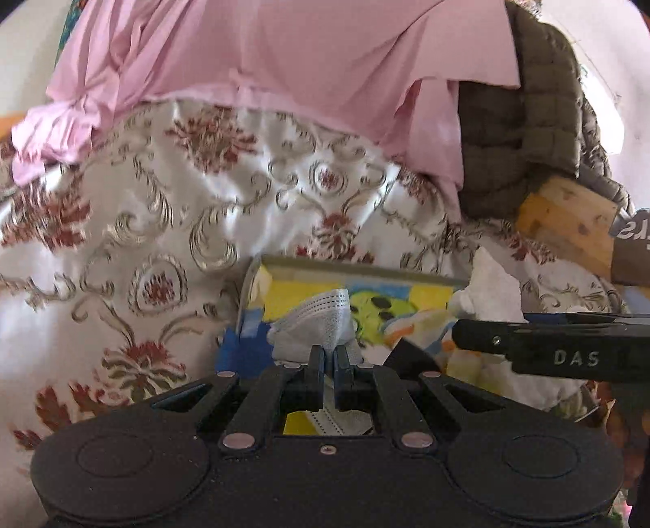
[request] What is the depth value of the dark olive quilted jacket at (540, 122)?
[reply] I'd estimate 472 mm.
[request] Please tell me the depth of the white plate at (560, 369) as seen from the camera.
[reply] I don't see a white plate.
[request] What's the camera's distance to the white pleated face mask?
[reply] 146 mm from the camera.
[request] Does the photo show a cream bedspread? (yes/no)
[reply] yes
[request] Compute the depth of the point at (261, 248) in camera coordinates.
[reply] I'd estimate 352 mm.
